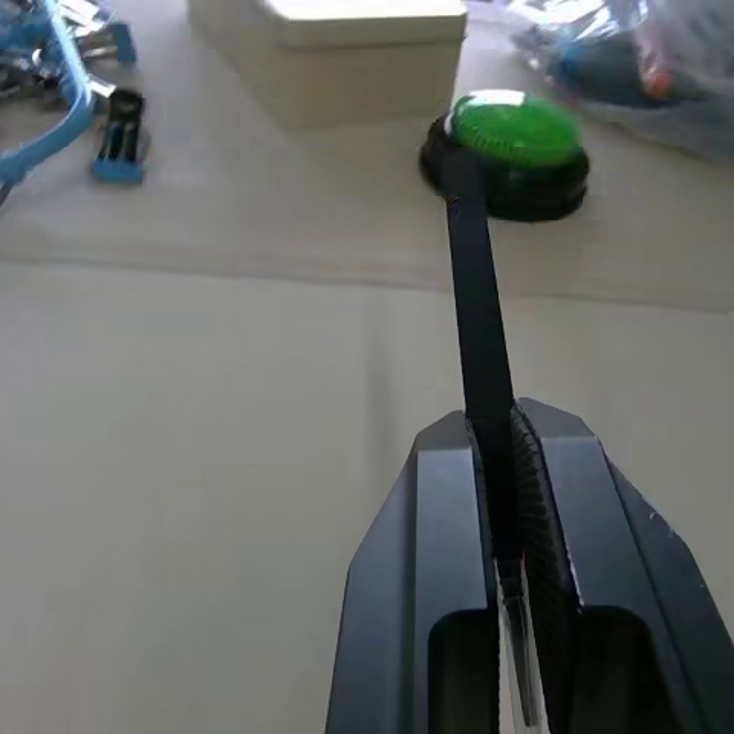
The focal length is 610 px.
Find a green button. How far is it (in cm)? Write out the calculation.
Location: (513, 132)
Edge pixels: (430, 128), (585, 180)
Apparent size = √((585 - 430)² + (180 - 128)²) = 163 px
Real size ≈ 7.8 cm
Depth = focal length × real size / apparent size = 610 × 7.8 / 163 = 29.2 cm
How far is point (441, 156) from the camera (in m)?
0.278
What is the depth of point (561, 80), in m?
0.362
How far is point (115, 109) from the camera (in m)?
0.247
